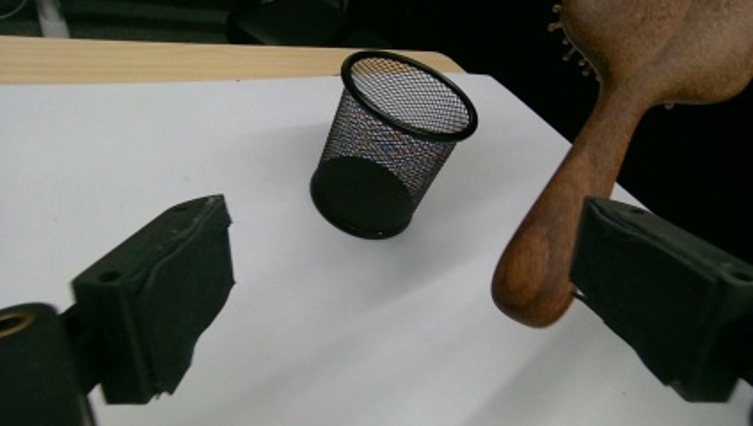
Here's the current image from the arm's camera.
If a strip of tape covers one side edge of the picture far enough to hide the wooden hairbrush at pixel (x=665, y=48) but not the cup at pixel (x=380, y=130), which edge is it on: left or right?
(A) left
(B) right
B
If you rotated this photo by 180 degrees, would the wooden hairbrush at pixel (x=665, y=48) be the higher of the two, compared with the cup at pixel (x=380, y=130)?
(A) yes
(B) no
B
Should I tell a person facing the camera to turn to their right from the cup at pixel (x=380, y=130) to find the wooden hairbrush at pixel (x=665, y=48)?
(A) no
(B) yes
A
